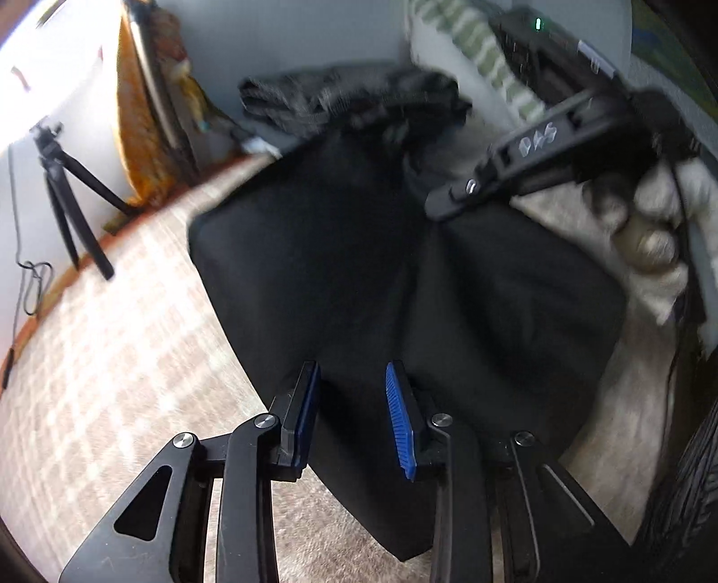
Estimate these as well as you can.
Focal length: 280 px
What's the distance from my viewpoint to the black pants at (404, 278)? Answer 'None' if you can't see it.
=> About 172mm.
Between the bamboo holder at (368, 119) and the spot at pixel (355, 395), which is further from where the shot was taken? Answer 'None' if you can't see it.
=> None
